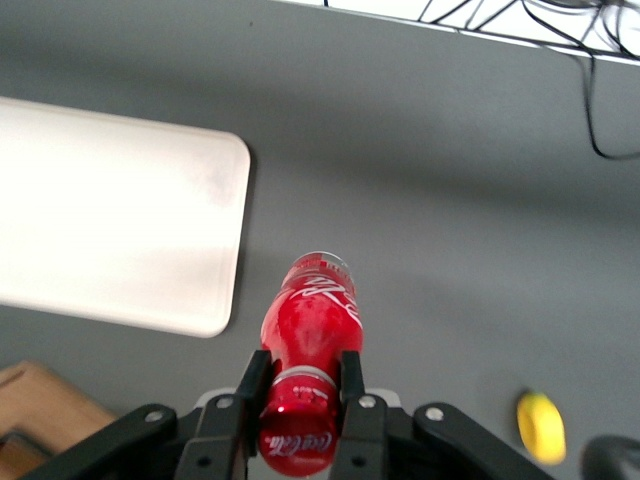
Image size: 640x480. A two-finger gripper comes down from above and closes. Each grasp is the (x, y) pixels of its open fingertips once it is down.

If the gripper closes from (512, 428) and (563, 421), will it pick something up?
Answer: Yes

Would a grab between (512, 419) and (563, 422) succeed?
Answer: Yes

